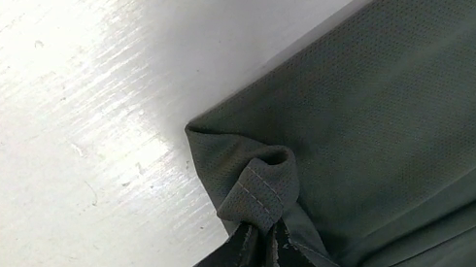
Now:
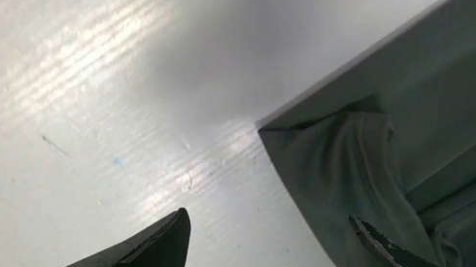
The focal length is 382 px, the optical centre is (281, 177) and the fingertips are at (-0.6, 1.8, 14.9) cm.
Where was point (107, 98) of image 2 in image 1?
out of view
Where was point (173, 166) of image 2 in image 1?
[67, 178]
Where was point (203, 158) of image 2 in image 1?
[108, 165]
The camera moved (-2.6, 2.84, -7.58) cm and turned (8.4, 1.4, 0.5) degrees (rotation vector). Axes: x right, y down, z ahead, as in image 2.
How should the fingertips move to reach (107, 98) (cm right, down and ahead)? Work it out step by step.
Match in image 1: out of view, so can't triangulate
Estimated depth: about 19.6 cm
Right of the camera = (x - centre x) * depth / focal length = (107 - 281) * 19.6 / 382 = -8.9 cm
Down from the camera = (y - centre y) * depth / focal length = (98 - 177) * 19.6 / 382 = -4.1 cm
Offset = (right, down, depth) - fingertips = (-8.9, -4.1, 19.6) - (-0.6, 1.8, 14.9) = (-8.3, -5.9, 4.7) cm
Between the fingers? no
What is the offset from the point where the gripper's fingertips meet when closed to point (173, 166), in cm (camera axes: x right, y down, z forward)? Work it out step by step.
Match in image 1: (67, 178)
Lens distortion: small
With the camera's turn undone = (67, 178) rotated by (-8.4, -1.4, -0.5) degrees = (52, 237)
Shift in x = 52 - 173 = -121 px
Pixels from centre = 52 - 281 = -229 px
Depth = (focal length * move right - pixels from centre * move ahead) / shift = (382 * (-2.6) - (-229) * (-7.58)) / (-121) = (-993.2 - 1735.82) / (-121) = -2729.02 / (-121) = 22.6 cm
Right of the camera = (x - centre x) * depth / focal length = (173 - 281) * 22.6 / 382 = -6.4 cm
Down from the camera = (y - centre y) * depth / focal length = (166 - 177) * 22.6 / 382 = -0.7 cm
Offset = (right, down, depth) - fingertips = (-6.4, -0.7, 22.6) - (-0.6, 1.8, 14.9) = (-5.8, -2.5, 7.7) cm
Between the fingers? no
